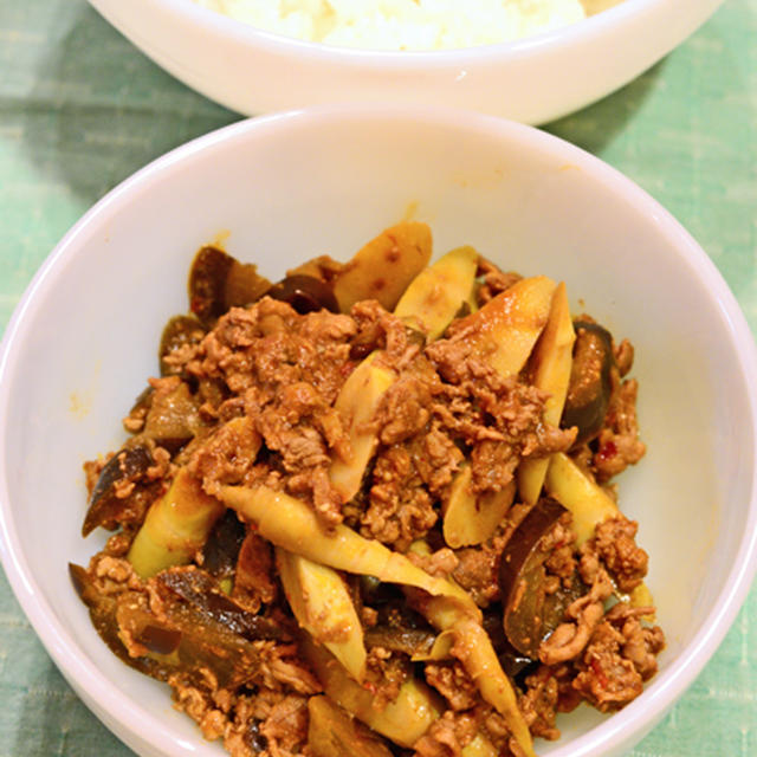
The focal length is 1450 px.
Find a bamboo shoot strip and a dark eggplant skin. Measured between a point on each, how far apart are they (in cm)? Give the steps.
Bamboo shoot strip: pixel (334, 543), depth ≈ 26.8 cm
Dark eggplant skin: pixel (180, 627), depth ≈ 27.4 cm
Difference across the image ≈ 3.4 cm
Depth difference = 27.4 − 26.8 = 0.6 cm
Distance = √(difference across the image² + depth difference²) = √(3.4² + 0.6²) = 3.5 cm
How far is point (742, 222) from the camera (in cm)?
38.2
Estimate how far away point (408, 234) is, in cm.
32.2
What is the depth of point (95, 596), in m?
0.28
